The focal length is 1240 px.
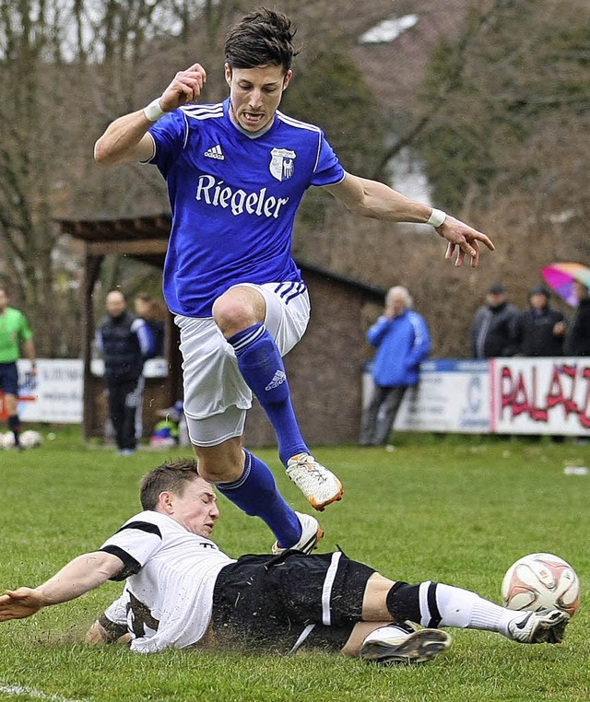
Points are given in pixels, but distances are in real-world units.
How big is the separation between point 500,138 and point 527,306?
7.03 m

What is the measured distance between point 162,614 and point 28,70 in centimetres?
2206

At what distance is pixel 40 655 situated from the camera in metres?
4.80

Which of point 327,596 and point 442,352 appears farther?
point 442,352

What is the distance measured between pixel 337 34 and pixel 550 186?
5.21 metres

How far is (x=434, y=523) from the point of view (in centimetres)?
988

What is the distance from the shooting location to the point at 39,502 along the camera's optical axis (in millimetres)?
10695

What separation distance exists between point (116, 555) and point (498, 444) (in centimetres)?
1331

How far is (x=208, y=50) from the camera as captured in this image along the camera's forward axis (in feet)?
78.9

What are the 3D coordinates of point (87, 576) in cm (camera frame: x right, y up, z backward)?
(-80, -86, -473)

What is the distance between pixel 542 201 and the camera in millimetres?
23562

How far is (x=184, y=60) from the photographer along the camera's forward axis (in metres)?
24.5

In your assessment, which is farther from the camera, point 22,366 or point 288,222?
point 22,366

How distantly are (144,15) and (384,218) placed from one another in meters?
19.6

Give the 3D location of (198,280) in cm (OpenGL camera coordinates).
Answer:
(-46, 33, -585)

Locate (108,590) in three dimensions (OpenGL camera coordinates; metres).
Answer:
(-1.00, -1.28, -6.59)

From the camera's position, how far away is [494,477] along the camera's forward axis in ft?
47.0

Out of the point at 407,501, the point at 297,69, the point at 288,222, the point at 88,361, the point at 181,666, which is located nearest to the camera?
the point at 181,666

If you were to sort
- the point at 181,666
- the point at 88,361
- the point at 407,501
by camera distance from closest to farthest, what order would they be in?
the point at 181,666
the point at 407,501
the point at 88,361

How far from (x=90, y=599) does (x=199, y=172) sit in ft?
7.40

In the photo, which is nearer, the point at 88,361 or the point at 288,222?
the point at 288,222

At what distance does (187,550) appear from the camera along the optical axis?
16.8ft

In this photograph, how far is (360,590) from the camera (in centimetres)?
480
